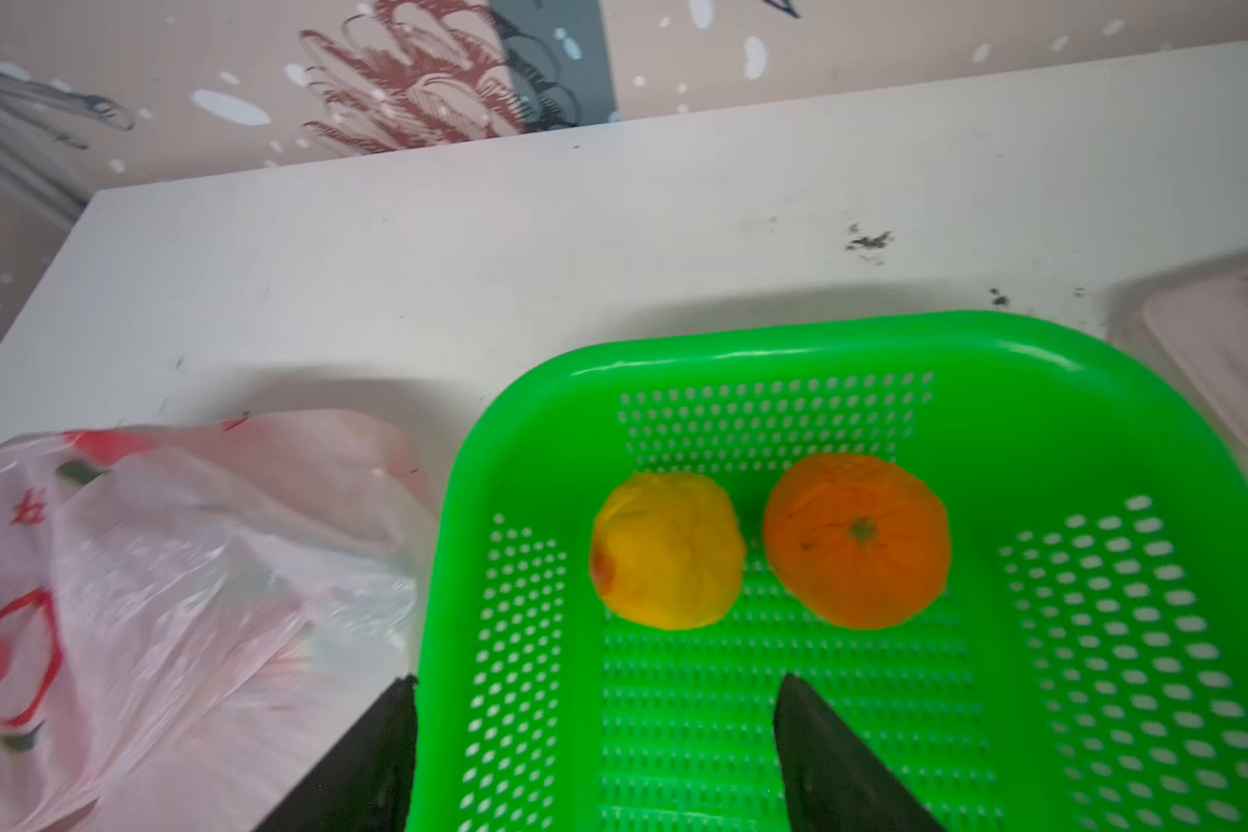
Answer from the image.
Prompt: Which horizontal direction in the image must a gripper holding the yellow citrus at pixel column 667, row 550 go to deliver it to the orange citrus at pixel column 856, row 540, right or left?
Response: right

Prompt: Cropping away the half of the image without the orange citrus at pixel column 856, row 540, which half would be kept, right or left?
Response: right

